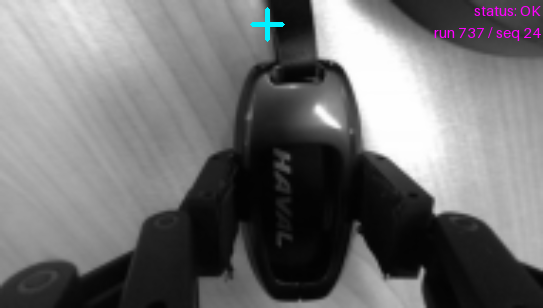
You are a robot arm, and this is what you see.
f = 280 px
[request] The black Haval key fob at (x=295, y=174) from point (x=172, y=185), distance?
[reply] 5.6 cm.
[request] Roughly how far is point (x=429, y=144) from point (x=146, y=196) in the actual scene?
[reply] 11.2 cm.
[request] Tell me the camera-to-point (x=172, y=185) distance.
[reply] 11.2 cm.
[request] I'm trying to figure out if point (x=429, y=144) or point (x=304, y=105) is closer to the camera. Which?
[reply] Point (x=304, y=105).
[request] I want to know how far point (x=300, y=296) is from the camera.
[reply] 9.1 cm.
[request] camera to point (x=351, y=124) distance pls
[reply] 7.8 cm.
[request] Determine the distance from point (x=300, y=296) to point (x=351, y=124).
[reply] 5.8 cm.
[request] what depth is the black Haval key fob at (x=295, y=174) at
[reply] 8.2 cm.
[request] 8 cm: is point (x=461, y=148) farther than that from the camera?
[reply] Yes.
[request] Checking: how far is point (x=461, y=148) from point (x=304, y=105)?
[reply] 7.0 cm.
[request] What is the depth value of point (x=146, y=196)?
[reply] 11.4 cm.
